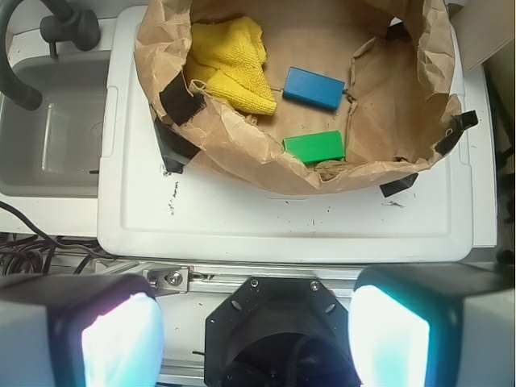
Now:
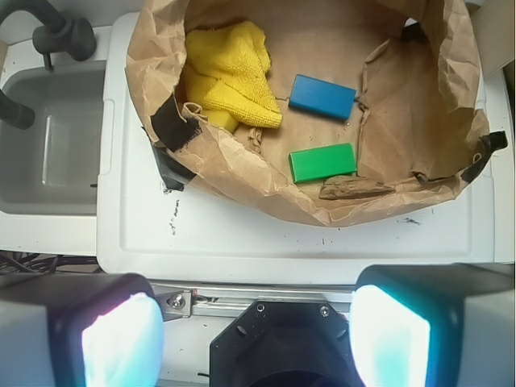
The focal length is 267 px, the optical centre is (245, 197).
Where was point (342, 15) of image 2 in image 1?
[332, 14]
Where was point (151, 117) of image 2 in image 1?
[160, 93]
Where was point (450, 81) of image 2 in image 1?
[427, 71]
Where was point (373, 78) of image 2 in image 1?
[361, 72]
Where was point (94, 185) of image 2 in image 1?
[94, 171]
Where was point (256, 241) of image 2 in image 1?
[251, 221]
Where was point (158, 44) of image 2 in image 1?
[166, 30]
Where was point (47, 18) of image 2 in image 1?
[56, 7]
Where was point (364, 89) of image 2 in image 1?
[351, 82]
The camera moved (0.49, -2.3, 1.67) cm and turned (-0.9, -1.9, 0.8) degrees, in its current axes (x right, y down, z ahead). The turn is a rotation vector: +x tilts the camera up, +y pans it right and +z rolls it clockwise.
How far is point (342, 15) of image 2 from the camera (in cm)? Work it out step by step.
Match in image 1: (332, 14)
Lens distortion: too large to triangulate
Estimated depth ≈ 26.0 cm
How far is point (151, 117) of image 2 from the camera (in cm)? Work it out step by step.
Match in image 1: (160, 93)
Lens distortion: small
Corrected for the turn = (160, 93) rotated by (0.9, 1.9, -0.8) degrees = (168, 90)
Shift in y = 90 − 117 = -27 px
Pixels from centre = 90 − 197 = -107 px
Depth = (focal length × move down − pixels from centre × move ahead) ÷ shift = (267 × (-2.3) − (-107) × 1.67) ÷ (-27) = (-614.1 − (-178.69)) ÷ (-27) = -435.41 ÷ (-27) = 16.1 cm
